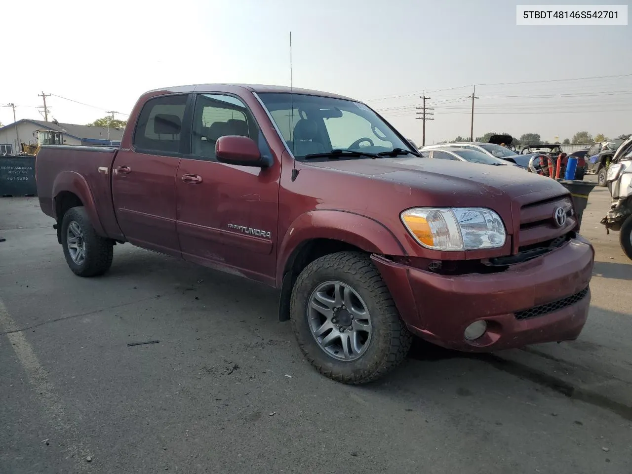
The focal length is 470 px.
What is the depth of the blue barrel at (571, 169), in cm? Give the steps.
Endpoints: (573, 156), (569, 180)
Real size ≈ 31.7 cm
Size in the image = √((573 - 569)² + (180 - 156)²) = 24 px
Depth = focal length · real size / size in the image = 470 · 31.7 / 24 = 620.8 cm
